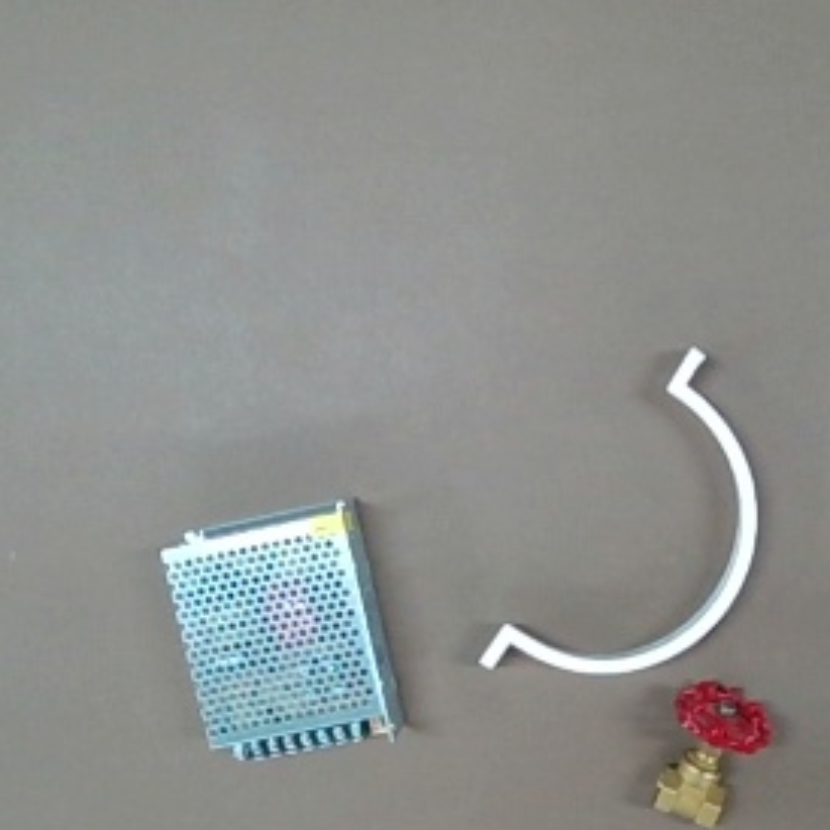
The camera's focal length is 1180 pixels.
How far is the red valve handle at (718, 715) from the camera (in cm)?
60.2
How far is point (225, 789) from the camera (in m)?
0.663
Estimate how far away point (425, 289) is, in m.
0.624
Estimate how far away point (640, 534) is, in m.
0.631
